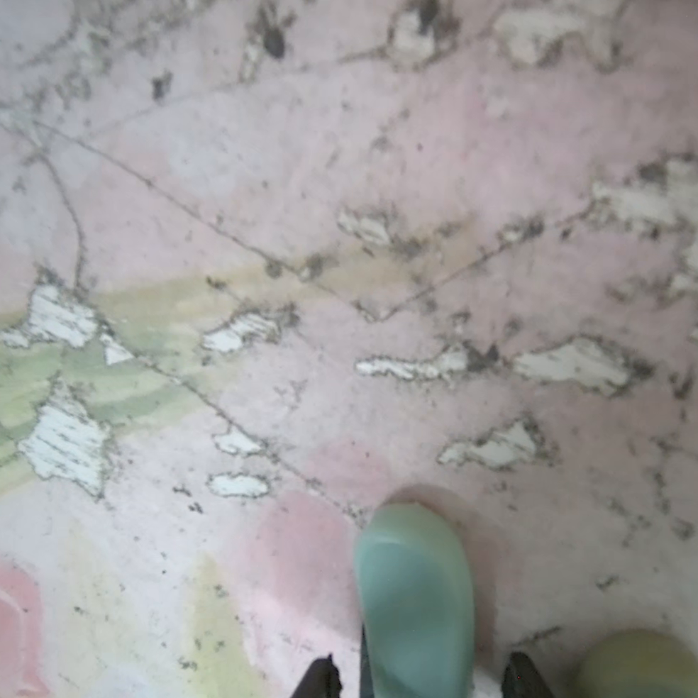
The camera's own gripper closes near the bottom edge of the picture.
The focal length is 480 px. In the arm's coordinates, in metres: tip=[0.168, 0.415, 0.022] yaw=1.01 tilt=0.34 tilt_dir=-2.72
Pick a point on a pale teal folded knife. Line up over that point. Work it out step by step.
Pale teal folded knife: at (415, 584)
Going straight down, the gripper lands at: (417, 684)
Error right in the image ≈ 0.000 m
Error up in the image ≈ 0.022 m
Image right, in the arm's axes = (cos(yaw), sin(yaw)) = (cos(1.01), sin(1.01)) = (0.532, 0.847)
Image up, in the arm's axes = (-sin(yaw), cos(yaw)) = (-0.847, 0.532)
Move = error right × image right + error up × image up = 0.000 × (0.532, 0.847) + 0.022 × (-0.847, 0.532) = (-0.019, 0.012) m
New position = tip + move = (0.168, 0.415) + (-0.019, 0.012) = (0.149, 0.427) m
Length of the move = √((-0.019)² + 0.012²) = 0.022 m
Lined up to begin with (within 0.02 m)? 0.022 ≥ 0.02, so no
